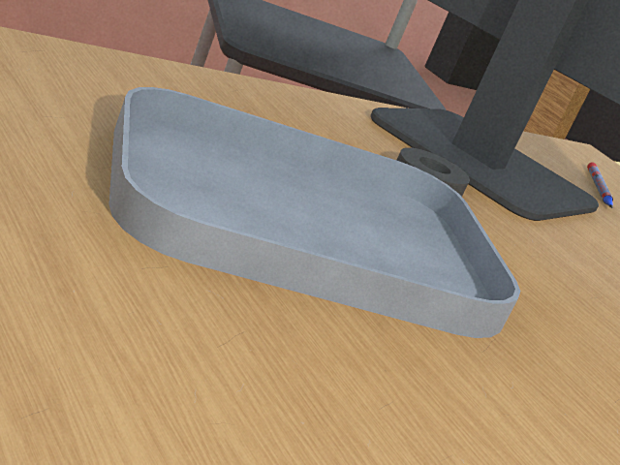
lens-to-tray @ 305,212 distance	782 mm
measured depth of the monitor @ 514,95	1028 mm
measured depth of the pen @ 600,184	1164 mm
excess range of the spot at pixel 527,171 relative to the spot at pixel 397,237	284 mm
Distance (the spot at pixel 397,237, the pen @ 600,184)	444 mm
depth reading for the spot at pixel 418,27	5146 mm
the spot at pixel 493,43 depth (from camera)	4276 mm
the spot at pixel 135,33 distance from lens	3248 mm
